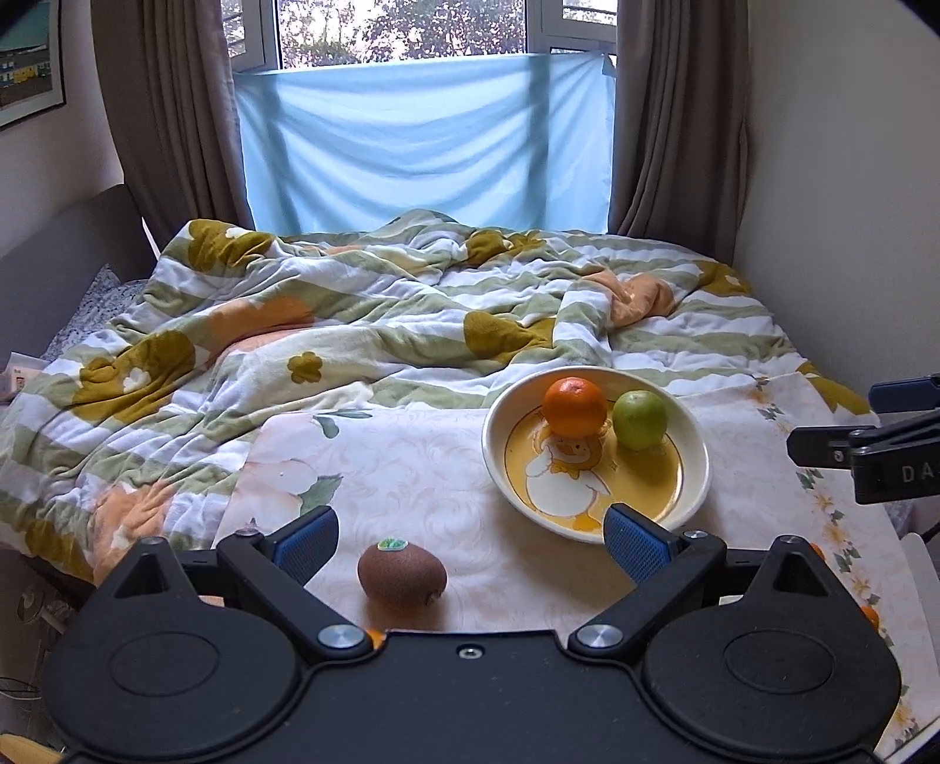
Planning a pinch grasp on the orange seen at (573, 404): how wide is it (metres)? approximately 0.059 metres
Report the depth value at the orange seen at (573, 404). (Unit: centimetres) approximately 36.6 centimetres
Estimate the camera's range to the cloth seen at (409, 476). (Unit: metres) approximately 0.370 metres
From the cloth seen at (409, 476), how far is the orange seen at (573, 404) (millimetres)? approximately 152 millimetres
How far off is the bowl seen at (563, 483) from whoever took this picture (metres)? approximately 0.353 metres
